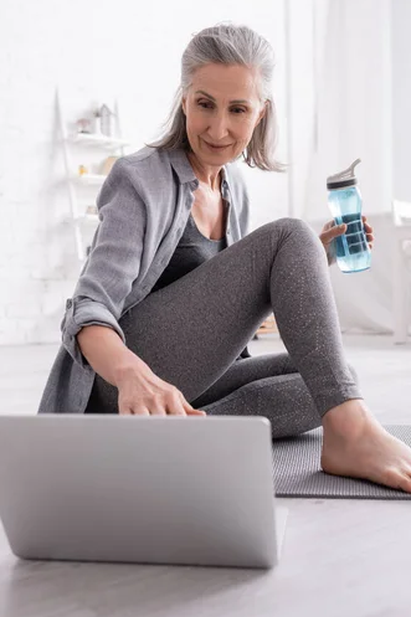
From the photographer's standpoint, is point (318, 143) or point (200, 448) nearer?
point (200, 448)

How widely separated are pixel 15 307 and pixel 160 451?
378 centimetres

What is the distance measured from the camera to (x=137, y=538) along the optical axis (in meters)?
0.80

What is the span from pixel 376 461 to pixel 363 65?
470cm

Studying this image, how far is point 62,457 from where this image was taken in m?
0.73

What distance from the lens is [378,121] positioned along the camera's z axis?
5225mm

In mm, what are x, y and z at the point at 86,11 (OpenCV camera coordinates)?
(-691, -1721, 4653)

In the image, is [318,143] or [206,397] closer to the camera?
[206,397]

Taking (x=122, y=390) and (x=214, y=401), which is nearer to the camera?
(x=122, y=390)

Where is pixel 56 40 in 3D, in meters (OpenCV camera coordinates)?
(-0.84, -1.52, 4.54)

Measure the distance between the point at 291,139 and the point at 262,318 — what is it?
4668mm

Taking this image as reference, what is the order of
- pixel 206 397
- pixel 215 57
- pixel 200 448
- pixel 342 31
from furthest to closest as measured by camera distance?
pixel 342 31, pixel 206 397, pixel 215 57, pixel 200 448

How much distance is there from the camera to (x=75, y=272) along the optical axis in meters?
4.58

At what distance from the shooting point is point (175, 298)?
1188mm

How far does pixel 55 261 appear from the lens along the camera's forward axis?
177 inches

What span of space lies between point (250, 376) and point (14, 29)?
11.7 ft

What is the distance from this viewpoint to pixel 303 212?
5.82 metres

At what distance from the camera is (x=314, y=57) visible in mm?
5661

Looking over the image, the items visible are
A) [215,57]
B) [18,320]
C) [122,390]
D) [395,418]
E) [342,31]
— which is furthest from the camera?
[342,31]

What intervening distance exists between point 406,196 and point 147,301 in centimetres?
414

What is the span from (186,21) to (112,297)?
4.48m

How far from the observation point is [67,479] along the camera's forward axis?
2.48 feet

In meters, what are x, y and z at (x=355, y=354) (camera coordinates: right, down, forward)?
(0.65, 0.20, 3.48)
